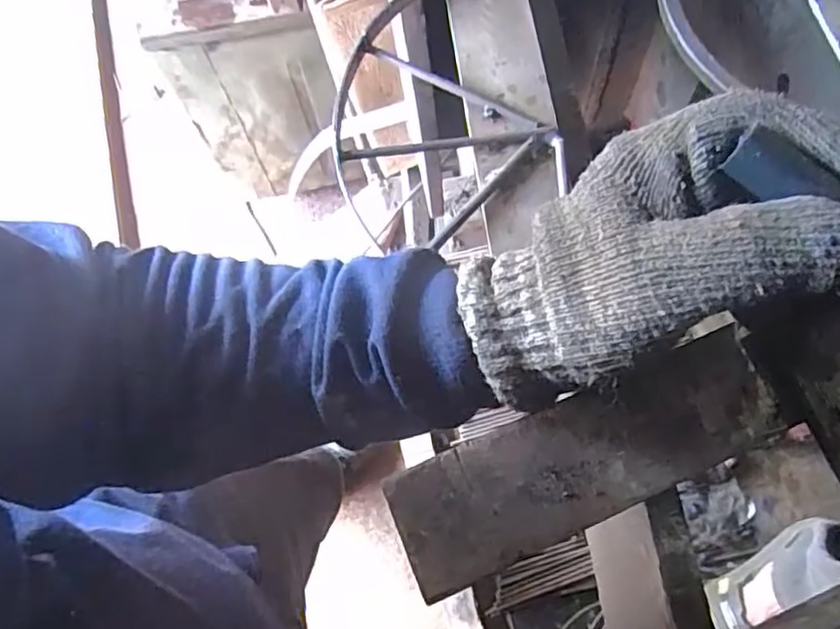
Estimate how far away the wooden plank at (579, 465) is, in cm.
25.2
